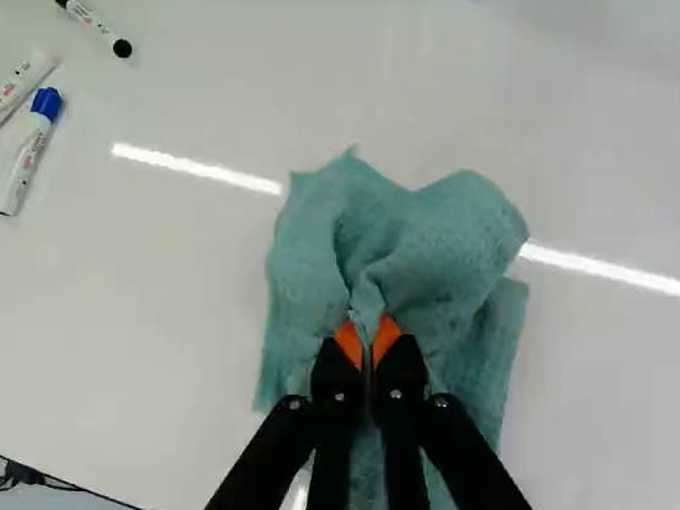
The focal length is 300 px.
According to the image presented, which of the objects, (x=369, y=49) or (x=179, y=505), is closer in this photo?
(x=179, y=505)

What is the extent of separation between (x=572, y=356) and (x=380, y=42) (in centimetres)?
31.3

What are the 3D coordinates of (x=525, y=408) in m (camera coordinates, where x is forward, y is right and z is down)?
(0.185, 0.127, 0.106)

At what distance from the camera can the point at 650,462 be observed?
166 millimetres

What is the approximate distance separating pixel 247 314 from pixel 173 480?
0.121 metres

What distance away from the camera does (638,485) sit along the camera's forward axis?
163mm

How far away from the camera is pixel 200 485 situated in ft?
0.639

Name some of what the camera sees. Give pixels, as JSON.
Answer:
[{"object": "towel", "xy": [433, 246]}]

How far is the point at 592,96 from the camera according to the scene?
0.821ft

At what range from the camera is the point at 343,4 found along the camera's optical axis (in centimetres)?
30.6

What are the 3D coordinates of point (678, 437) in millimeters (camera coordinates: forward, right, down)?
(168, 231, 124)

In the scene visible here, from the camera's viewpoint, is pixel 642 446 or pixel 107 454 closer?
pixel 642 446

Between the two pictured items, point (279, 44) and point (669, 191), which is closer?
point (669, 191)

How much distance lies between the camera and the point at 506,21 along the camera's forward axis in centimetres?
28.2

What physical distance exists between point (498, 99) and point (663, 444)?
0.290 m

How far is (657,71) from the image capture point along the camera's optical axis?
0.825 feet

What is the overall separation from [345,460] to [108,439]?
0.687 feet

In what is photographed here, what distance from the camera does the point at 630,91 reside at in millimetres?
248
